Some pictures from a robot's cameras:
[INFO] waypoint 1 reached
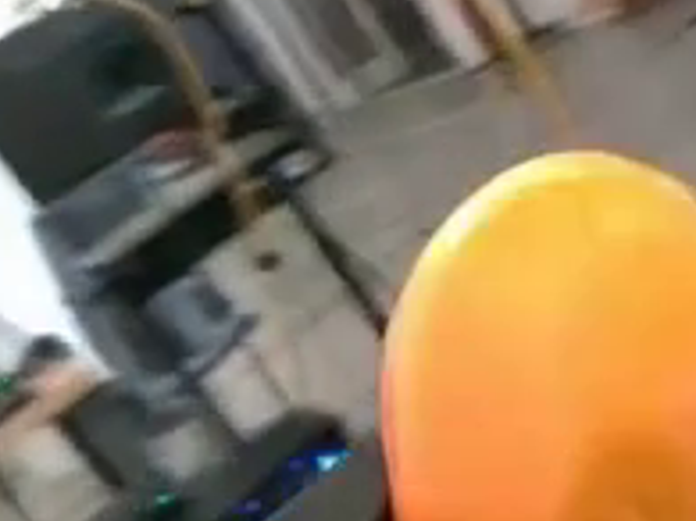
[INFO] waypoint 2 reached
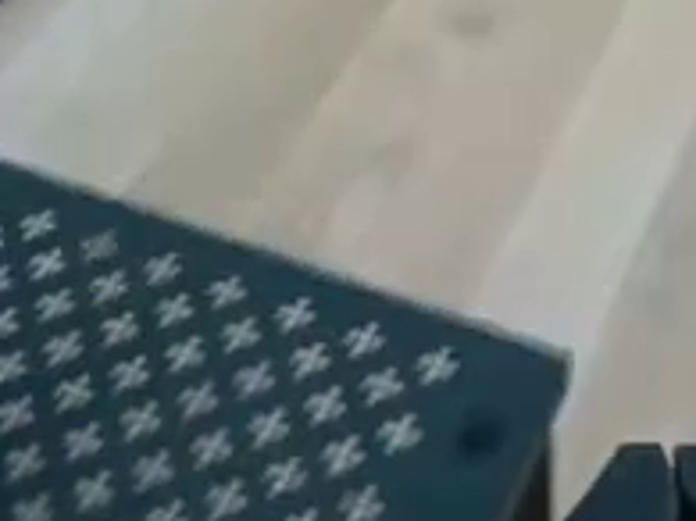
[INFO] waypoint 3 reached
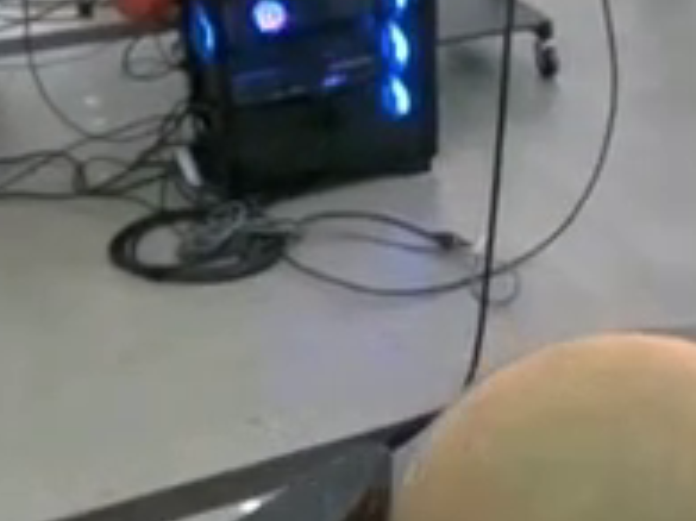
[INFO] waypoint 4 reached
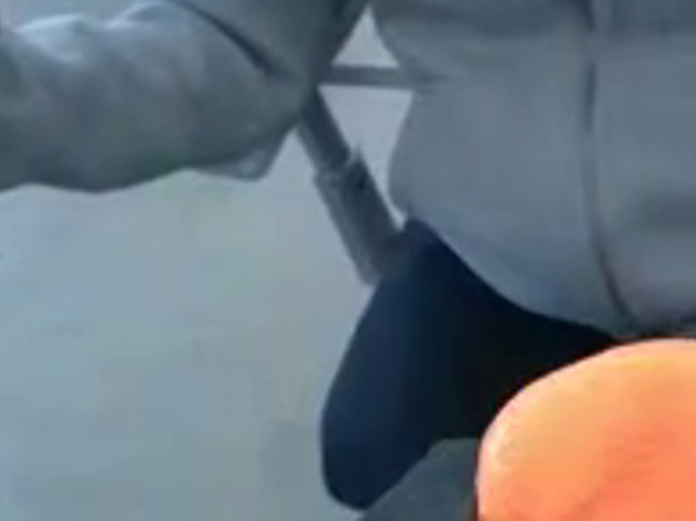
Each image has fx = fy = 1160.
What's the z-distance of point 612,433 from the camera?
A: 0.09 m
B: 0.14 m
A
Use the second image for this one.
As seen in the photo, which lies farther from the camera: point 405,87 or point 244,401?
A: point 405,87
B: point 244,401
A
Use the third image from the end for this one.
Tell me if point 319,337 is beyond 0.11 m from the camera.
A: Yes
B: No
A
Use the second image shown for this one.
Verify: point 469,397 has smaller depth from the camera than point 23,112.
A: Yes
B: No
A
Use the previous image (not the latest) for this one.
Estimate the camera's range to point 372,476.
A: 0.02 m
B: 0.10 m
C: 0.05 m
B
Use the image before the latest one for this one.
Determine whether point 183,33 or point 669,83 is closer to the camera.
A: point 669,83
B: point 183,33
B
